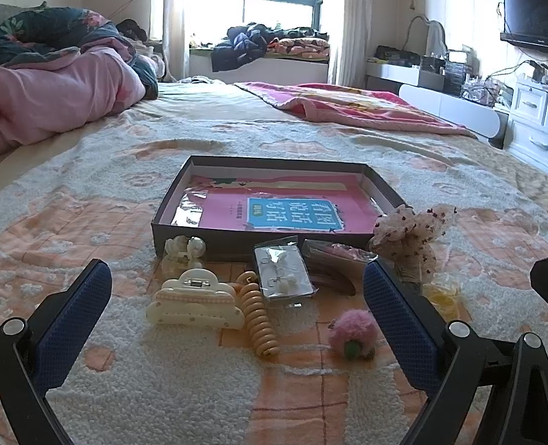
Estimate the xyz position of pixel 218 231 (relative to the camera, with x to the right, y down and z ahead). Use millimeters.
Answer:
(-53, 9, 292)

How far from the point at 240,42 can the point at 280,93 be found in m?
1.59

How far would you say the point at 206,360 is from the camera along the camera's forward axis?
0.20 metres

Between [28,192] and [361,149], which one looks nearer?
[28,192]

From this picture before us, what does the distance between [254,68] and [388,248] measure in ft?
9.16

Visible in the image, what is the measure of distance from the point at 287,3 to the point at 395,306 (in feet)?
12.33

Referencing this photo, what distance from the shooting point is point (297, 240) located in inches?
11.56

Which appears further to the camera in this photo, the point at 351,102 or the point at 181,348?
the point at 351,102

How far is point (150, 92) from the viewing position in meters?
1.13

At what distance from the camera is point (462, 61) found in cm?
188.9

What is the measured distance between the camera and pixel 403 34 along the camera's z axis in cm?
261.6

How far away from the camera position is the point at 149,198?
42.4 centimetres

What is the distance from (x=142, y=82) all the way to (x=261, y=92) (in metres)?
0.55

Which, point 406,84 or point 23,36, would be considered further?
point 406,84

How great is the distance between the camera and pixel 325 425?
0.17 metres

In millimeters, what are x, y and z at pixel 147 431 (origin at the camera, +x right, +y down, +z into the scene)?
(-70, 131, 144)

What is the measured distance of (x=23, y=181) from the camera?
40.1cm
